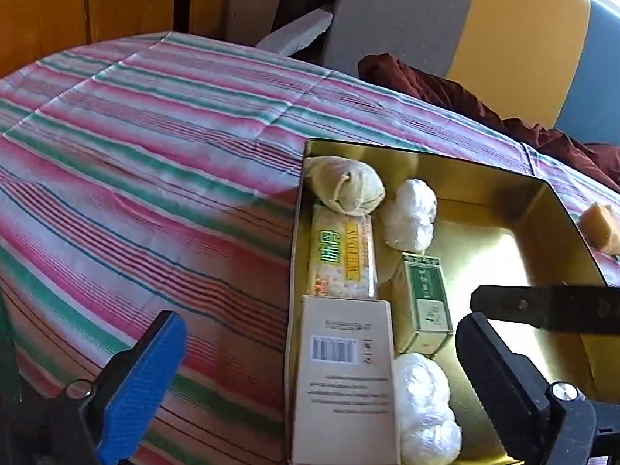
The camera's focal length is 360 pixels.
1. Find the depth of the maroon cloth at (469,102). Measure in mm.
609
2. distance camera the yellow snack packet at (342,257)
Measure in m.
0.263
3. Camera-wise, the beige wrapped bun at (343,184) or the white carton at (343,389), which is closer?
white carton
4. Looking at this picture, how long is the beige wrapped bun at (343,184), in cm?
6.9
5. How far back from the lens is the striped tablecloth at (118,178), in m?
0.313
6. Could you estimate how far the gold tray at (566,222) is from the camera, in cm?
30.7
